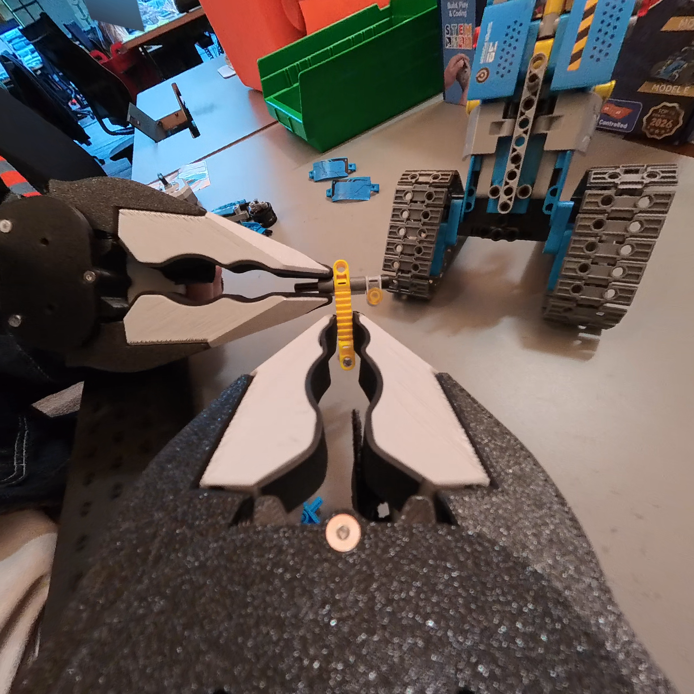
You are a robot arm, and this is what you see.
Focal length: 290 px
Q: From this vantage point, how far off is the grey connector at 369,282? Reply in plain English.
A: I'd say 14.8 cm.
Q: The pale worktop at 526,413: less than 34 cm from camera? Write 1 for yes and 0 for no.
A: 1
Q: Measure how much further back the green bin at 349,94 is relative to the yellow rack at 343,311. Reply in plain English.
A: 28.0 cm, approximately.
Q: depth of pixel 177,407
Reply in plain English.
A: Looks like 23.4 cm.
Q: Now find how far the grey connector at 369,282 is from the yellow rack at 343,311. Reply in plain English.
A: 2.0 cm
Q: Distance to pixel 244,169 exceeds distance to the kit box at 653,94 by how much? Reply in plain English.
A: Around 24.7 cm deeper.
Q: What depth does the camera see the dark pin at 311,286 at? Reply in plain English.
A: About 15.0 cm.
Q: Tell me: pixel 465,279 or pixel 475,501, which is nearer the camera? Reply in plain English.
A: pixel 475,501
